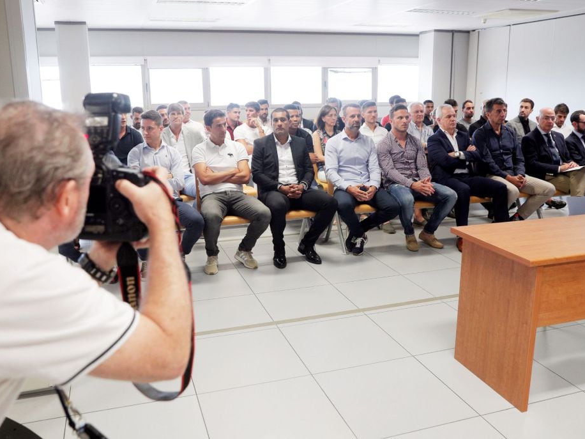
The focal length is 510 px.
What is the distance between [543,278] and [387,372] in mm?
915

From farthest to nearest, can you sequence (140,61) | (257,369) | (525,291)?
(140,61), (257,369), (525,291)

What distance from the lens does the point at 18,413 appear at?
7.75 feet

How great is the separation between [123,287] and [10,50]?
6.19ft

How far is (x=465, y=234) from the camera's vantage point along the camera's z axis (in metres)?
2.59

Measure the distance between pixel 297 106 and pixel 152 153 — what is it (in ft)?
7.99

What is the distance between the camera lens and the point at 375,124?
5.68 m

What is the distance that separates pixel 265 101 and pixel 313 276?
442cm

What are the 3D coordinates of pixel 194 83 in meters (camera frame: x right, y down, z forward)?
(-2.10, -2.92, 11.15)

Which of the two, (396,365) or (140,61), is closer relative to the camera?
(396,365)

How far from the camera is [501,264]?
7.89 feet

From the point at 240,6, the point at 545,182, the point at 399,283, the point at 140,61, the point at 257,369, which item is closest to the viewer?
the point at 257,369

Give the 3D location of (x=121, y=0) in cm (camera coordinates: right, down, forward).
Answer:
(-243, -311, 740)

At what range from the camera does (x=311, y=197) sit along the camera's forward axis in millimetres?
4512

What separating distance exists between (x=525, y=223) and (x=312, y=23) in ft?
27.7

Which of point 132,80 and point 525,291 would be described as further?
point 132,80

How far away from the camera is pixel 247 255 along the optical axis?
4.38 metres

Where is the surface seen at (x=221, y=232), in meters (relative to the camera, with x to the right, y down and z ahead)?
(-0.76, 0.14, 5.56)

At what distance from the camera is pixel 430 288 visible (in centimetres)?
383

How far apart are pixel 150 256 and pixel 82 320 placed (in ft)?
0.61

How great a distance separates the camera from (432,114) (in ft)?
29.8

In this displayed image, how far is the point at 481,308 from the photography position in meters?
2.55
